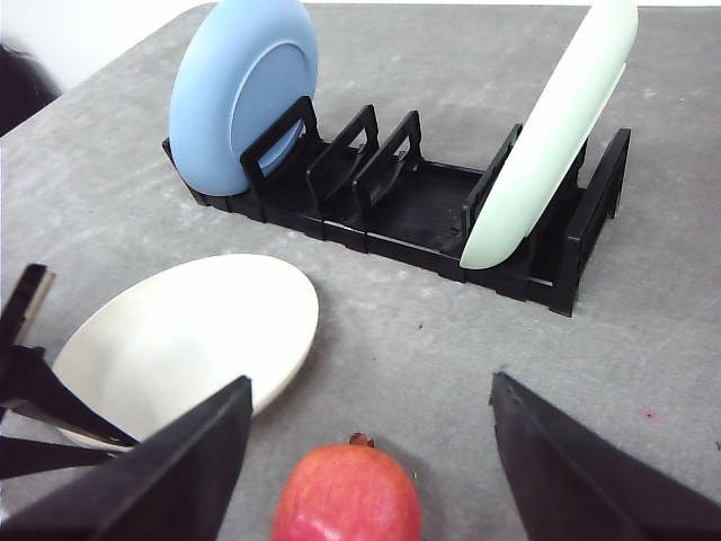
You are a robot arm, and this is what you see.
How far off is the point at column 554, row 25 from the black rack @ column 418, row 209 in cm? About 34.7 centimetres
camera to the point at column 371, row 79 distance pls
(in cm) About 64.1 centimetres
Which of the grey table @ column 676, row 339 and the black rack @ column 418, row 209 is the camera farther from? The black rack
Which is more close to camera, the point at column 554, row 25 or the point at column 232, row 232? The point at column 232, row 232
